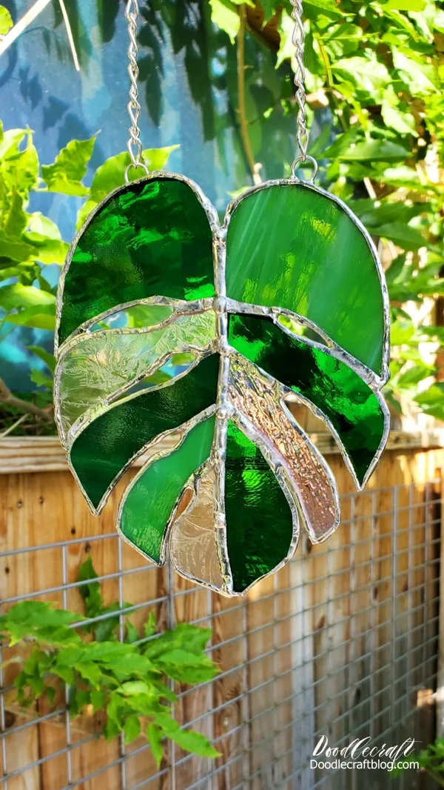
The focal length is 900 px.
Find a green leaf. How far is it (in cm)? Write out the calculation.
Location: (69, 168)
Endpoints: (55, 191), (94, 135)
Span in the image = √((94 - 55)² + (191 - 135)²) = 68 px
Real span ≈ 4.7 cm
Distance from the camera = focal length · real span / span in the image = 900 · 4.7 / 68 = 62.2 cm
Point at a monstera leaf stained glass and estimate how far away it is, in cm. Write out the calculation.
Location: (219, 369)
Endpoints: (216, 587), (238, 198)
Span in the image = √((238 - 216)² + (587 - 198)²) = 390 px
Real span ≈ 19.9 cm
Distance from the camera = focal length · real span / span in the image = 900 · 19.9 / 390 = 45.9 cm
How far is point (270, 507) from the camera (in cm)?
45.3
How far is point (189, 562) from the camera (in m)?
0.468
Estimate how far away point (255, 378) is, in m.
0.456
